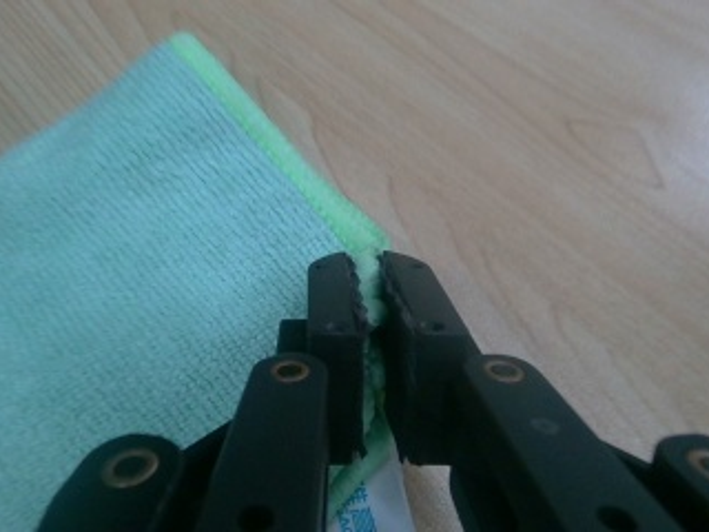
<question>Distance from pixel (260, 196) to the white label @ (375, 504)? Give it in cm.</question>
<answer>It comes to 6.4 centimeters.</answer>
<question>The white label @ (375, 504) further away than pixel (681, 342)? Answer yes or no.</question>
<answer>No.</answer>
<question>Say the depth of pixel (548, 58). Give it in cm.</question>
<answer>I'd say 15.2 centimeters.</answer>
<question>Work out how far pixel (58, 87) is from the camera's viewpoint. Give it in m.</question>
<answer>About 0.140 meters.</answer>
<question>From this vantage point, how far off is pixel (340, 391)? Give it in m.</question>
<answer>Around 0.073 meters.</answer>
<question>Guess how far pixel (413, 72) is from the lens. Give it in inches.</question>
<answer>Somewhere near 5.8 inches.</answer>
